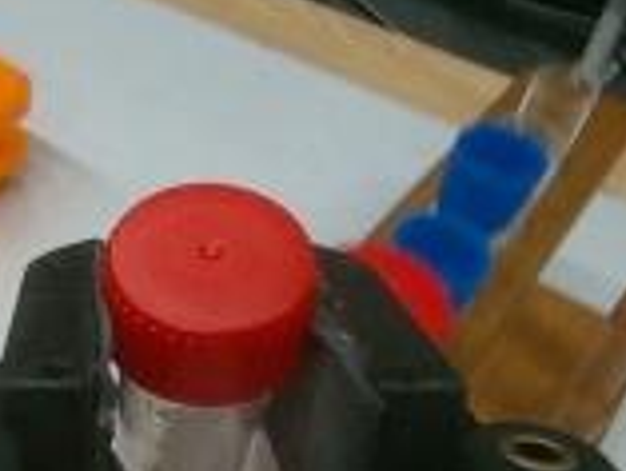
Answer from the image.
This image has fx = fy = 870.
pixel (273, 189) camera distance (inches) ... 13.9
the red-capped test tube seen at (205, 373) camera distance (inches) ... 3.3
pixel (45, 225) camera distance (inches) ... 12.3
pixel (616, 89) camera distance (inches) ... 70.0
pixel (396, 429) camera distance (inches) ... 3.0
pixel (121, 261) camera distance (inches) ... 3.4
